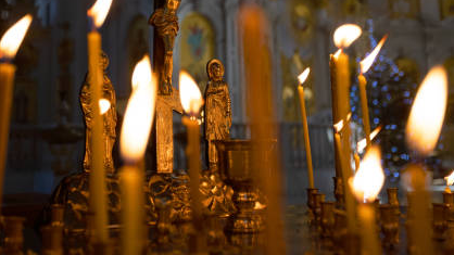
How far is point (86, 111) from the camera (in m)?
0.808
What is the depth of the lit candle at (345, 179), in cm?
57.1
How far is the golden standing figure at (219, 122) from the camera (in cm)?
85.7
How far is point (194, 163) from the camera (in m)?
0.556
